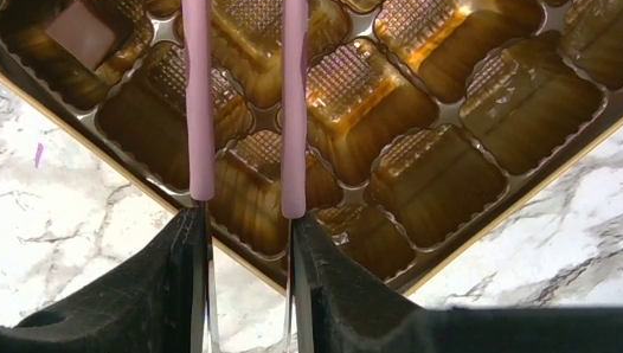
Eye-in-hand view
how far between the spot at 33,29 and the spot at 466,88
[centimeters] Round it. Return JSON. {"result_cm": 14}
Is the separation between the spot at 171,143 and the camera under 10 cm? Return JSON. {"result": false}
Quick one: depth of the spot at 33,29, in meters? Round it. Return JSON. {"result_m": 0.16}
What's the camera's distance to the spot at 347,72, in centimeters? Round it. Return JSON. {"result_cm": 21}
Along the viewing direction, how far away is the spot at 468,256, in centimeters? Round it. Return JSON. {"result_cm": 27}
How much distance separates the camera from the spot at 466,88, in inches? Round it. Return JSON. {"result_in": 7}
